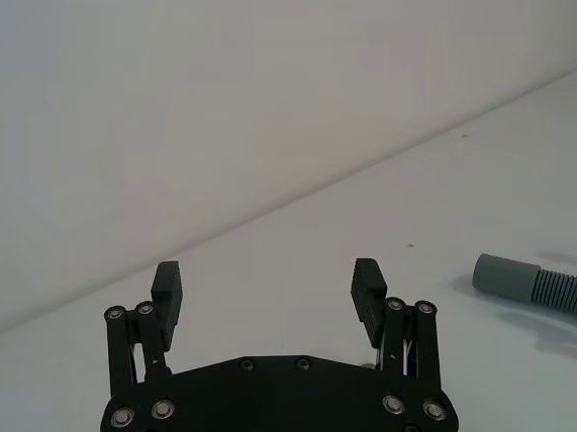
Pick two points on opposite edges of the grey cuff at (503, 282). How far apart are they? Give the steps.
True size ≈ 2.6 cm
Edges: (500, 295), (509, 260)
Size in the image = √((509 - 500)² + (295 - 260)²) = 36 px
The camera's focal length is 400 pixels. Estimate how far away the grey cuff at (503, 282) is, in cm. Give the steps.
Depth = focal length × true size / size in the image = 400 × 2.6 / 36 = 28.9 cm
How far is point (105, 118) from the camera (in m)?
0.381
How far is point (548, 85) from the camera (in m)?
0.639
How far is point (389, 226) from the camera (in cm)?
40.3
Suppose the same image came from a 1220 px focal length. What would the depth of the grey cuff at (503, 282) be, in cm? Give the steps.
Depth = focal length × true size / size in the image = 1220 × 2.6 / 36 = 88.1 cm
